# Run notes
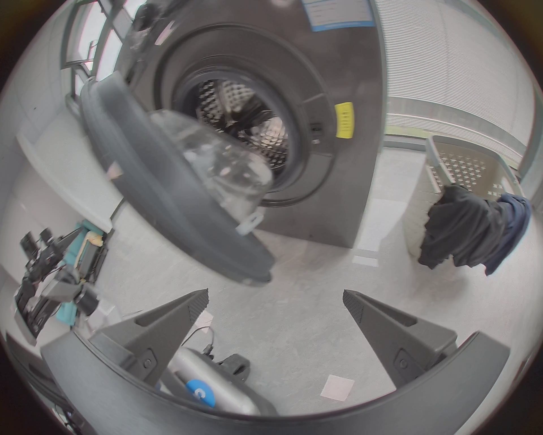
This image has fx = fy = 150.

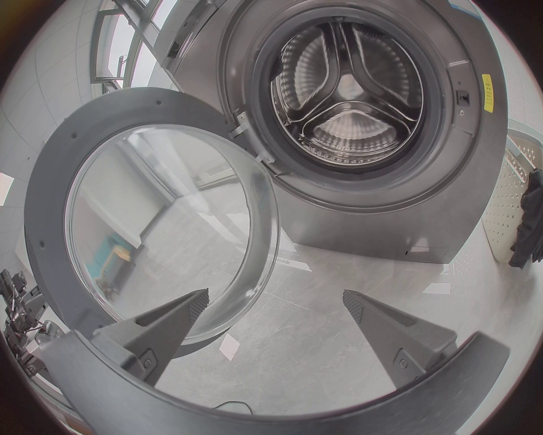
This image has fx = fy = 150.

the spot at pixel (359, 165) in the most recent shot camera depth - 28.7 cm
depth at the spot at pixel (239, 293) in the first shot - 58.0 cm
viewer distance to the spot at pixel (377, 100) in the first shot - 12.5 cm
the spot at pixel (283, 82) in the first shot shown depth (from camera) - 15.7 cm
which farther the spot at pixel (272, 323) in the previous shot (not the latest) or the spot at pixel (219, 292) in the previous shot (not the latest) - the spot at pixel (219, 292) in the previous shot (not the latest)
